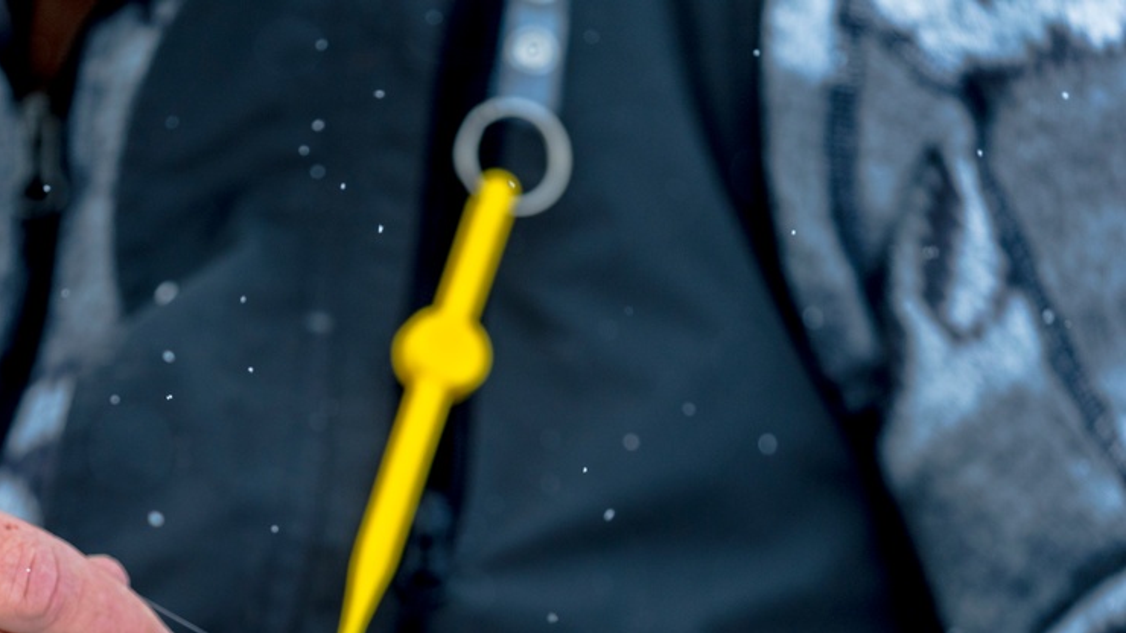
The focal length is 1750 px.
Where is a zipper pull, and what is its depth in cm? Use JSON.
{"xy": [43, 159], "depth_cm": 41.8}
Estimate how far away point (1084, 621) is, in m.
0.38
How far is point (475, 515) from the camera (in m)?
0.39
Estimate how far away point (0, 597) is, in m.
0.33
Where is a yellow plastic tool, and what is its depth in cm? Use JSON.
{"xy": [426, 393], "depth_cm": 38.6}
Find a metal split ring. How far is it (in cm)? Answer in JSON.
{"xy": [545, 133], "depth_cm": 38.8}
